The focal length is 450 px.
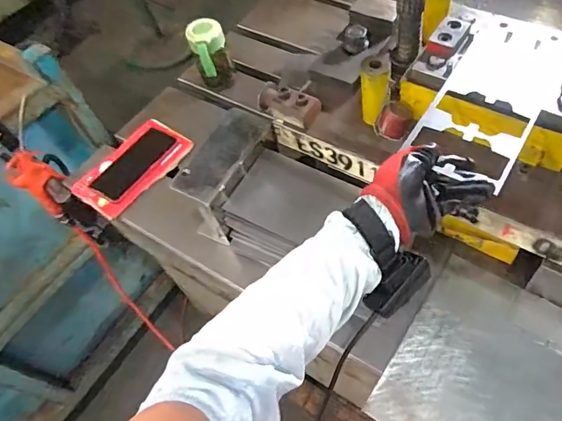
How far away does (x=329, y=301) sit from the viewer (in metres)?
0.38

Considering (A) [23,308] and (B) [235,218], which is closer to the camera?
(B) [235,218]

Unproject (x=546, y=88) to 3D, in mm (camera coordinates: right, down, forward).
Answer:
(329, -151, 520)

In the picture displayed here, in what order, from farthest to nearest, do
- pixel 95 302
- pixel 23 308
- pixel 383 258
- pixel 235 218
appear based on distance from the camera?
pixel 95 302, pixel 23 308, pixel 235 218, pixel 383 258

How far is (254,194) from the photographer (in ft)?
2.24

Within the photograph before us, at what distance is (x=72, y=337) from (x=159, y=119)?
34.44 inches

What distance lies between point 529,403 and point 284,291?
0.38m

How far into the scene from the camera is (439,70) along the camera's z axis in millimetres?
569

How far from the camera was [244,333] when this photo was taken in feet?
1.19

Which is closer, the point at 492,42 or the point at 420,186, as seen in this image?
the point at 420,186

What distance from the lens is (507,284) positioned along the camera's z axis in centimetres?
61.3

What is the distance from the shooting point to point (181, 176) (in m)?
0.66

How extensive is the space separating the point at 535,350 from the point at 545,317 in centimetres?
5.1

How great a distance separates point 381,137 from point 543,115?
21.0cm

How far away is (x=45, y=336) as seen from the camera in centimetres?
138.6

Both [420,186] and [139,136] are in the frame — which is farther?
[139,136]

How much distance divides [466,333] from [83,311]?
123.9cm

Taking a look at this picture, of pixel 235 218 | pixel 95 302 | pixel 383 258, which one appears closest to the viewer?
pixel 383 258

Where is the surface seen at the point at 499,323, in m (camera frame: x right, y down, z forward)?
(0.302, 0.156, 0.587)

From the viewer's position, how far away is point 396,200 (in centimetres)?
42.2

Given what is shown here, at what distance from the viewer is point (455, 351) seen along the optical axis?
578 mm

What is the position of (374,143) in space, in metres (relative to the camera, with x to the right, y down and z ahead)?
(0.134, -0.095, 0.627)

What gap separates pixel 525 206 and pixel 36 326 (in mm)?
1290
